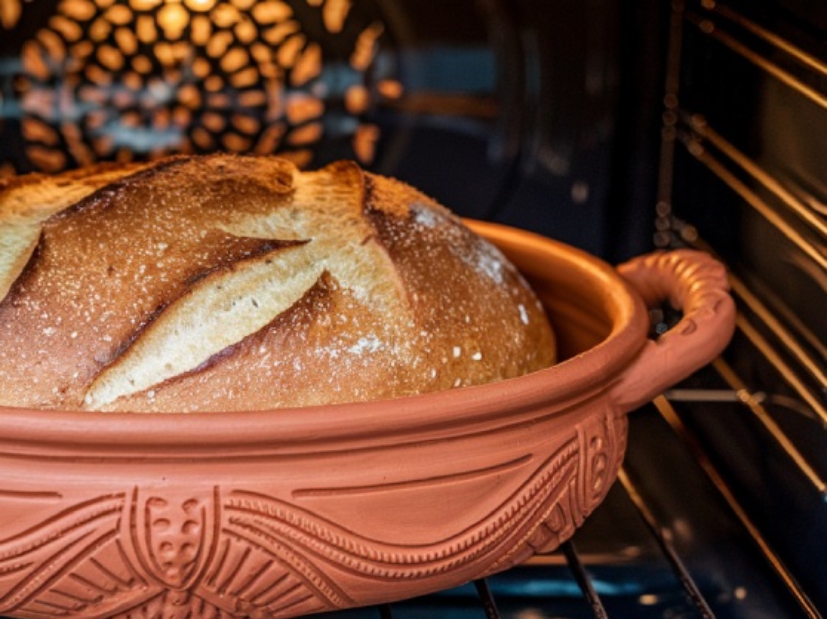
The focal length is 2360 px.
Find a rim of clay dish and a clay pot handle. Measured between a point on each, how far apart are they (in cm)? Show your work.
Rim of clay dish: pixel (181, 428), depth ≈ 78.1 cm
Clay pot handle: pixel (688, 333), depth ≈ 88.6 cm
Offset across the image ≈ 19.4 cm
Depth offset = 88.6 − 78.1 = 10.5 cm
Total distance = √(offset across the image² + depth offset²) = √(19.4² + 10.5²) = 22.1 cm
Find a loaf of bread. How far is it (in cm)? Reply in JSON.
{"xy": [183, 292], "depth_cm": 86.4}
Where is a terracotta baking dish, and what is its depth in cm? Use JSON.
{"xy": [169, 471], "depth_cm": 79.6}
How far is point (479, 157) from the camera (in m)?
1.076
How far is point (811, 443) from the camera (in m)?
0.937
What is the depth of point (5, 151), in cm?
107.7
